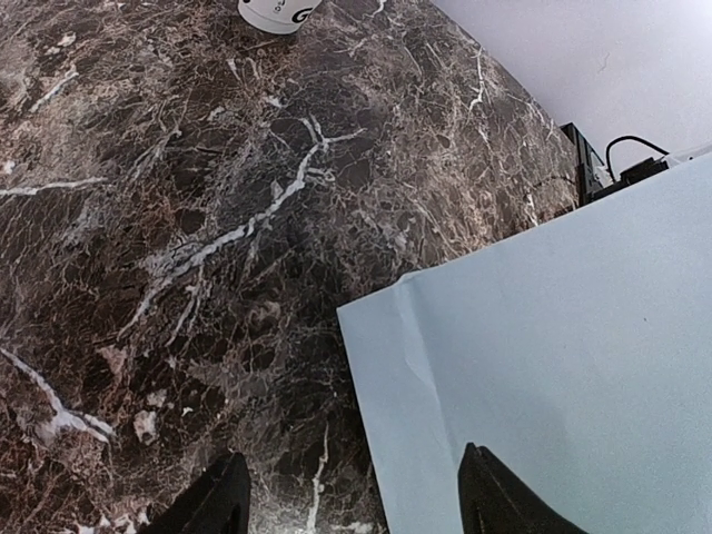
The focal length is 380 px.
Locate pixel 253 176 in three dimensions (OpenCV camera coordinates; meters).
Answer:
(-0.058, -0.057, 0.229)

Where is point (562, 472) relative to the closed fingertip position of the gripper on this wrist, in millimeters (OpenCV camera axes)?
(78, 22, 20)

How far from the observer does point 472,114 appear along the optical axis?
1.286 feet

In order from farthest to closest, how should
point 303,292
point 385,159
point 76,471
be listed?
point 385,159 > point 303,292 > point 76,471

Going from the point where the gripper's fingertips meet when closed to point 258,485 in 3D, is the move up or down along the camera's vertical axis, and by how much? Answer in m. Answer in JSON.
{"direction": "down", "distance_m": 0.059}

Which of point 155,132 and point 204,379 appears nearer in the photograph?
point 204,379

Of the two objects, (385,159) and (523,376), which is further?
(385,159)

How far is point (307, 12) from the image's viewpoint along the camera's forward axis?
26.7 cm

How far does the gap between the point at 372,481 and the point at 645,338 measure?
0.171 m

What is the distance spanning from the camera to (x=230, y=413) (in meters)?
0.179

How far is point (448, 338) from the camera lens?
158 millimetres

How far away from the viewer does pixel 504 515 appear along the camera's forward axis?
6.6cm

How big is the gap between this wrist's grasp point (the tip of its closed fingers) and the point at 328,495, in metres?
0.122

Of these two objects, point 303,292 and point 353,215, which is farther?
point 353,215

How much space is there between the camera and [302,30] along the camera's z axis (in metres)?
0.297

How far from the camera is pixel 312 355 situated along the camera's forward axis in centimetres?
21.2

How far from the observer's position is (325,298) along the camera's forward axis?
0.228 meters

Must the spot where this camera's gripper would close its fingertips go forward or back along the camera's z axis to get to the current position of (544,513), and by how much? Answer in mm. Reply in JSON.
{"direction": "back", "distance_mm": 35}

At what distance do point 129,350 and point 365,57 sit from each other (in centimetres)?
31.8

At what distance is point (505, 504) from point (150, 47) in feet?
1.016

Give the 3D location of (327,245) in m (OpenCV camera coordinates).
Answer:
(-0.012, -0.015, 0.240)

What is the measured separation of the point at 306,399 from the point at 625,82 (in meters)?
0.703

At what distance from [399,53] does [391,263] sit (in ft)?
0.806

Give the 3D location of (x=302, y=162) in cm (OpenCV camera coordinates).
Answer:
(-3.0, -7.1, 25.0)

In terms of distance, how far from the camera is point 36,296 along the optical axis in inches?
5.70

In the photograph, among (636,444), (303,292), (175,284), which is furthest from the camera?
(303,292)

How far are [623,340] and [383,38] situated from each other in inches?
14.73
